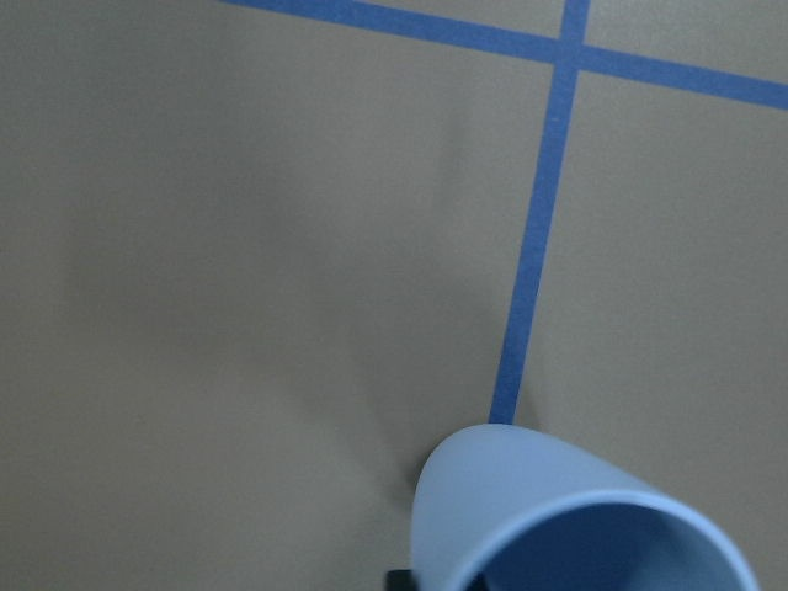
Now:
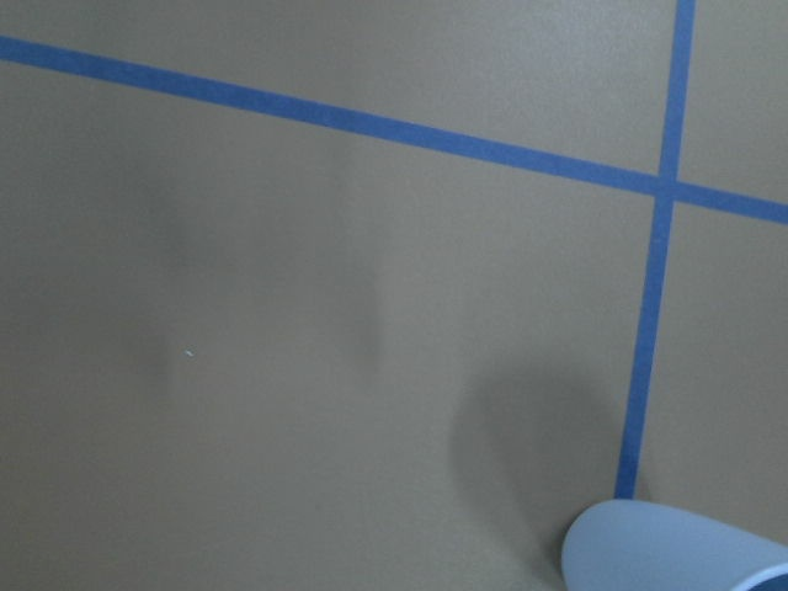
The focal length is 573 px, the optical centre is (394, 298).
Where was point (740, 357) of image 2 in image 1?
[657, 263]
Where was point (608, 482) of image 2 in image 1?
[484, 403]
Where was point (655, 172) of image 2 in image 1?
[556, 34]
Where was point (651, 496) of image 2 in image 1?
[537, 422]
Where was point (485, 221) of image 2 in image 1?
[338, 95]
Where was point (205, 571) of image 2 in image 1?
[24, 481]
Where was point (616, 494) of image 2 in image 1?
[491, 418]
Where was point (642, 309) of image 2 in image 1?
[532, 203]
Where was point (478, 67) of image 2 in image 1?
out of view
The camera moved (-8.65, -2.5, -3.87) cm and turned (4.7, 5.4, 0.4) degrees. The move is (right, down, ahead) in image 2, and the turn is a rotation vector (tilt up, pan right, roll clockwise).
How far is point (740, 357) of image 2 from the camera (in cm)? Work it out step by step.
In image 1: (657, 263)
Lens distortion: small
Without the rotation = (657, 263) rotated by (-4.7, -5.4, -0.4) degrees = (594, 309)
Shift in x = 594 - 740 = -146 px
Pixels from centre = 594 - 394 = 200 px
Depth = (focal length * move right - pixels from centre * move ahead) / shift = (573 * (-8.65) - 200 * (-3.87)) / (-146) = (-4956.45 - (-774)) / (-146) = -4182.45 / (-146) = 28.6 cm
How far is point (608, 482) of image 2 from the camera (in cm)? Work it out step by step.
In image 1: (484, 403)
Lens distortion: small
Without the rotation = (484, 403) rotated by (-4.7, -5.4, -0.4) degrees = (431, 451)
Shift in x = 431 - 608 = -177 px
Pixels from centre = 431 - 394 = 37 px
Depth = (focal length * move right - pixels from centre * move ahead) / shift = (573 * (-8.65) - 37 * (-3.87)) / (-177) = (-4956.45 - (-143.19)) / (-177) = -4813.26 / (-177) = 27.2 cm
